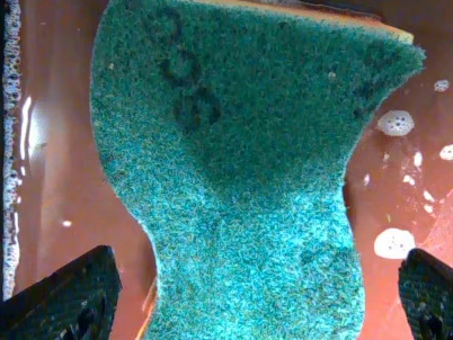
**Estimate how much forward motion is left before the fingertips come level with the green sponge.**
~0.6cm

**Determine, in the wrist camera frame, whether the TCP must shift up or down to point straight at the green sponge.**
Up

**teleop check: sideways distance from claw to the green sponge?**
0.3cm left

